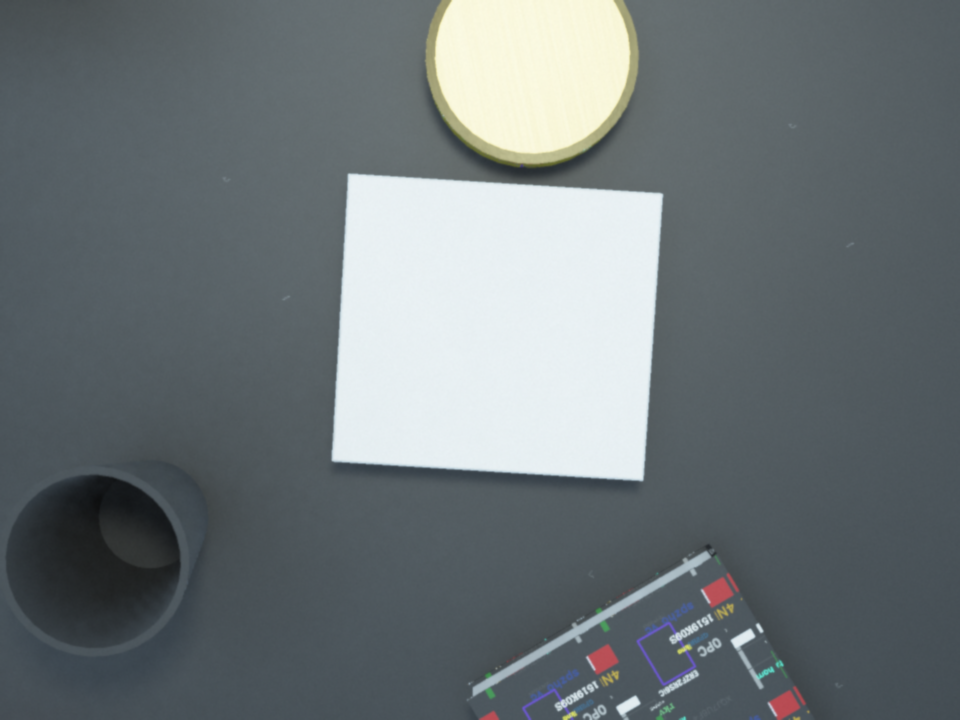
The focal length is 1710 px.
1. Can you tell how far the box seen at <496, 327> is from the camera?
68.8 cm
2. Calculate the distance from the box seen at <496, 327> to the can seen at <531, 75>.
10.1 cm
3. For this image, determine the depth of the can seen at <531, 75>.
67.7 cm
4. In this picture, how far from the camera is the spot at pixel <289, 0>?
71.0 cm
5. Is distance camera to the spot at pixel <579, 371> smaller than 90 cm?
yes
